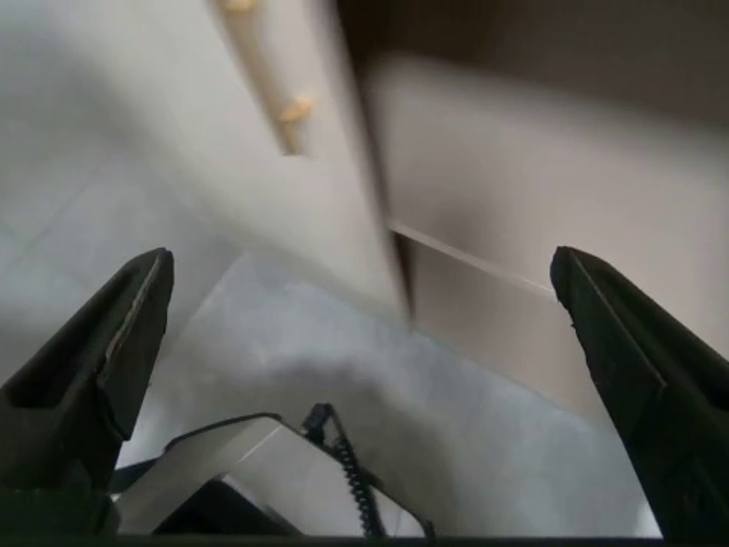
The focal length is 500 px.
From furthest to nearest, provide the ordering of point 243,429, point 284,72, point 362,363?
point 362,363, point 243,429, point 284,72

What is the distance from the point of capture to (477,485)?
0.781 m

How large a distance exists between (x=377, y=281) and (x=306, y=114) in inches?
12.04

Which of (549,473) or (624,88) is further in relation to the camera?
(549,473)

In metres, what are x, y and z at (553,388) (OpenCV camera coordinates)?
(0.249, 0.152, 0.681)

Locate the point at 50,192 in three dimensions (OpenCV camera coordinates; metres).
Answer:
(-0.417, -0.108, 0.627)

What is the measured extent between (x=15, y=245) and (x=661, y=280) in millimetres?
735

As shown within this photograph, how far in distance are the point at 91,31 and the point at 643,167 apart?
1.820 ft

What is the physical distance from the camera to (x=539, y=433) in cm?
79.9

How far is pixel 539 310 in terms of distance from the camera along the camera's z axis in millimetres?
721

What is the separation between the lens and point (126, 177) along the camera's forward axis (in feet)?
2.354

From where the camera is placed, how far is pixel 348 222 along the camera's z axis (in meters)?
0.528

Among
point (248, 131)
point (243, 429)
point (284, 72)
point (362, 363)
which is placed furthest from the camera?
point (362, 363)

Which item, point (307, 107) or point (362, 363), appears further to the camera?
point (362, 363)

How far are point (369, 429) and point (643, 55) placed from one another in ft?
2.121

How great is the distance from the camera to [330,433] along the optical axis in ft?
2.217

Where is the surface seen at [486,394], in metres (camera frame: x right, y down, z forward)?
(0.199, 0.199, 0.838)

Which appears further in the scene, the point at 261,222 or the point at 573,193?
the point at 261,222

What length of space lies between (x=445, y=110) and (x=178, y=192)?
47.1cm

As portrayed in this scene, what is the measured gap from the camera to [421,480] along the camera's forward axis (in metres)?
0.796

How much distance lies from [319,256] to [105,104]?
349 mm

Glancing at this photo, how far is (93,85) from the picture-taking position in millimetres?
608

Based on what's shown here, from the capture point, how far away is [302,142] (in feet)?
1.381
